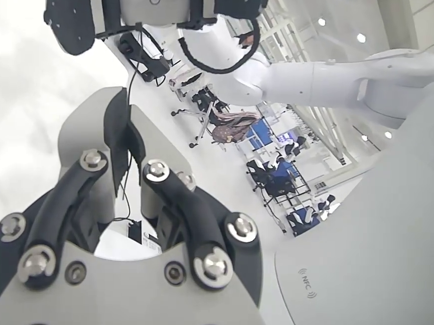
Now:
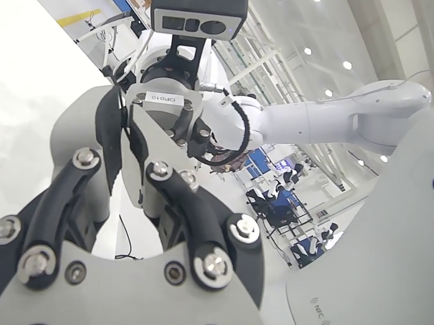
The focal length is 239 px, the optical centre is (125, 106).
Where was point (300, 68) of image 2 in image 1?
[312, 39]
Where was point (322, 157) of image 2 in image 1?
[326, 130]
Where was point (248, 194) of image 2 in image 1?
[248, 165]
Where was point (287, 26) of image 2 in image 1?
out of view
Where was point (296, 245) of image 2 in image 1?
[292, 214]
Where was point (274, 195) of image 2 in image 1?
[274, 166]
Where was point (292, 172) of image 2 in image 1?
[294, 145]
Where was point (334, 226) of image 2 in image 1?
[331, 198]
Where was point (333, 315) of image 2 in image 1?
[321, 288]
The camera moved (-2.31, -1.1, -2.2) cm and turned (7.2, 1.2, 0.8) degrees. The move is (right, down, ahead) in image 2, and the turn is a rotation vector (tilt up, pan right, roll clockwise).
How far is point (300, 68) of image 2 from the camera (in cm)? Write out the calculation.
Same point in image 1: (312, 39)
Lens distortion: too large to triangulate
Depth ~ 510.4 cm
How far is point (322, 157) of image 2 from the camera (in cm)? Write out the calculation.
Same point in image 1: (326, 130)
Lens distortion: too large to triangulate
Depth ~ 504.9 cm
